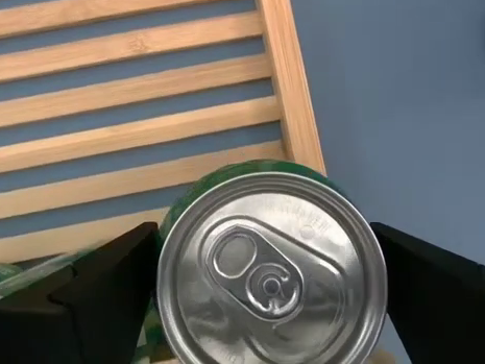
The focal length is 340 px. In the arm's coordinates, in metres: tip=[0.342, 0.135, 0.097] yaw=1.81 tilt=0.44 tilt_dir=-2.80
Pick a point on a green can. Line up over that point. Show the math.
Green can: at (269, 271)
Spot straight below the gripper: (262, 237)
Error right in the image ≈ 0.000 m
Error up in the image ≈ -0.007 m
Image right, in the arm's axes = (cos(yaw), sin(yaw)) = (cos(1.81), sin(1.81)) = (-0.237, 0.972)
Image up, in the arm's axes = (-sin(yaw), cos(yaw)) = (-0.972, -0.237)
Move = error right × image right + error up × image up = 0.000 × (-0.237, 0.972) + (-0.007) × (-0.972, -0.237) = (0.007, 0.002) m
New position = tip + move = (0.342, 0.135) + (0.007, 0.002) = (0.349, 0.137) m
Length of the move = √(0.007² + 0.002²) = 0.007 m
Lined up before moving (within 0.02 m)? 0.007 < 0.02, so yes
